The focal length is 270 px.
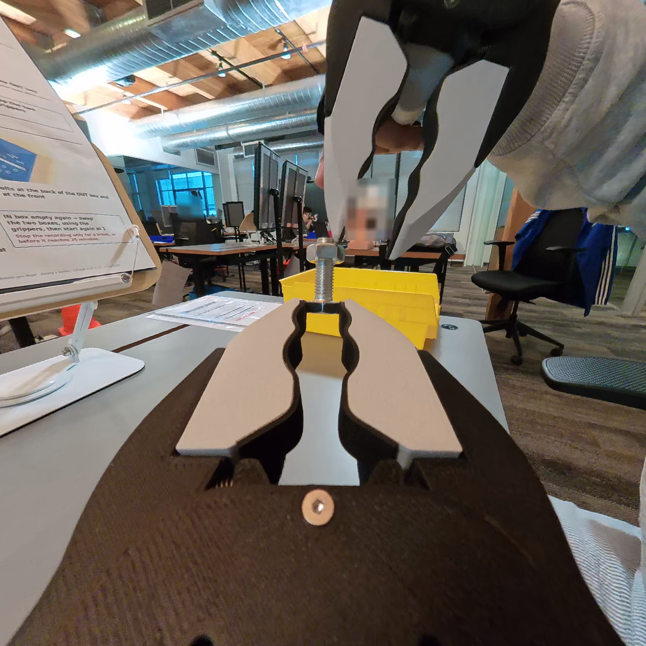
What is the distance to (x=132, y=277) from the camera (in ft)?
1.204

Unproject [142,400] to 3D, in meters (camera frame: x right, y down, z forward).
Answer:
(-0.227, 0.097, 0.340)

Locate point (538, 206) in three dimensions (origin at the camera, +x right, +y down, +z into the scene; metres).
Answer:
(0.216, -0.117, 0.272)

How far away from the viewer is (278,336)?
0.101 meters

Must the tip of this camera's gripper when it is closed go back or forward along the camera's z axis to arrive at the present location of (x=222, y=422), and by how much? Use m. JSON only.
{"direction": "back", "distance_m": 0.074}

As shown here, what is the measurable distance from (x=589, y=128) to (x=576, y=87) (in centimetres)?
3.2

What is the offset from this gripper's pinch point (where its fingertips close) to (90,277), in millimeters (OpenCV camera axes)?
(-282, -46, 186)

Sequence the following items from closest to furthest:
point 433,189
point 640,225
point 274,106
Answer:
point 433,189, point 640,225, point 274,106

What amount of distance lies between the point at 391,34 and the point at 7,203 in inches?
15.67

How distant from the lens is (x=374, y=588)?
0.041 metres

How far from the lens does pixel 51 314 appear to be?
118.07 inches

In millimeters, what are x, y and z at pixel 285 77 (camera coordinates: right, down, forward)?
(-670, -4345, 4798)

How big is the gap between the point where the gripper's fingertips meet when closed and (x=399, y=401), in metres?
0.079

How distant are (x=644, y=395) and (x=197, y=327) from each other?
0.673 metres

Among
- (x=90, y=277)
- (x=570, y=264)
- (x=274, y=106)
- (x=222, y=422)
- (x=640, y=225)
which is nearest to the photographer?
(x=222, y=422)

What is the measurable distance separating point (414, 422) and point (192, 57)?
616.2 centimetres

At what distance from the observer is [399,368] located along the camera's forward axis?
3.40 inches

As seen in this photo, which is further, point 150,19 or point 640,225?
point 150,19

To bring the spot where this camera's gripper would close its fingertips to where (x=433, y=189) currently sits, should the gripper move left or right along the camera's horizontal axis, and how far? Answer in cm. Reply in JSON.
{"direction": "right", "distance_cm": 5.4}

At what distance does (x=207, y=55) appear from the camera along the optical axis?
13.566 ft

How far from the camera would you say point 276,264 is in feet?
11.656

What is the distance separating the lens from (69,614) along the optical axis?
39mm

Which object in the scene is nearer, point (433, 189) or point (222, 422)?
point (222, 422)

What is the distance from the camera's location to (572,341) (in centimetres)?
225.3

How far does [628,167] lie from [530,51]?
17.8 centimetres

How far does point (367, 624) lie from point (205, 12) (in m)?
3.531

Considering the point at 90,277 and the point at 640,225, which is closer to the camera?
the point at 640,225
